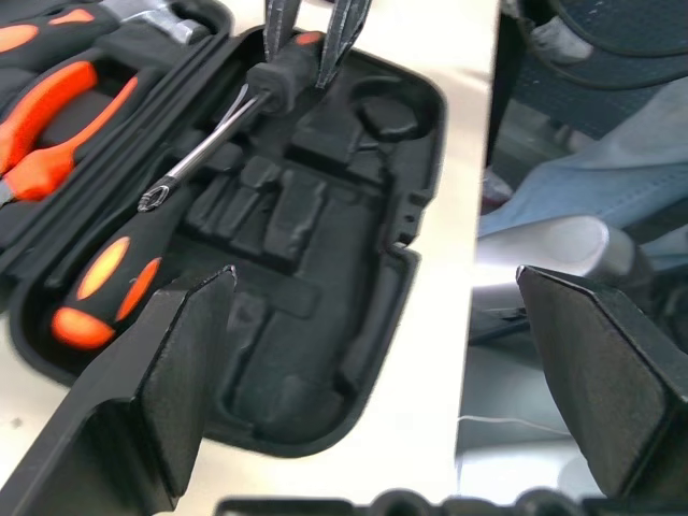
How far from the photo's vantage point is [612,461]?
6.9 cm

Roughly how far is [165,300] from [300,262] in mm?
128

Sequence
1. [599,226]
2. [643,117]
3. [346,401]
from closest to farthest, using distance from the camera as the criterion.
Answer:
1. [346,401]
2. [599,226]
3. [643,117]

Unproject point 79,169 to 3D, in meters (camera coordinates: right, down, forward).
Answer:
(-0.113, -0.039, 0.181)

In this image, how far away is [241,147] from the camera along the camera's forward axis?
0.234 metres

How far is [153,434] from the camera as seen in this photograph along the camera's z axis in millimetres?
62

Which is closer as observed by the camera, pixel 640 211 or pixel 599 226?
pixel 599 226

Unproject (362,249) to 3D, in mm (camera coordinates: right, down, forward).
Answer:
(10, -5, 216)

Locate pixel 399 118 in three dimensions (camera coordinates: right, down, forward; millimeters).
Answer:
(35, -86, 261)

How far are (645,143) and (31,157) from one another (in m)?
0.914

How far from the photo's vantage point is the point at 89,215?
0.569ft

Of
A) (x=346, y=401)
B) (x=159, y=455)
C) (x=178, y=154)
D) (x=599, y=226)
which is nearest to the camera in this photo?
(x=159, y=455)

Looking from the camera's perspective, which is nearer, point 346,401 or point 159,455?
point 159,455

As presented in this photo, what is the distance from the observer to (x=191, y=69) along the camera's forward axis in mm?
231

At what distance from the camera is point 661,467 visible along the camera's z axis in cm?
6.1

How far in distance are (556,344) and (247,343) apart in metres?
0.124

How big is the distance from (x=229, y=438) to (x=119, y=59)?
214 mm

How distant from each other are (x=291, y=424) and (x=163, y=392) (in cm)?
11.1

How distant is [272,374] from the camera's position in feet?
0.576

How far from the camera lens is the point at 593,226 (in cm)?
38.8

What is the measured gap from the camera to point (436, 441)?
193 millimetres

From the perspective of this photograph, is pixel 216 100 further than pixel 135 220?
Yes
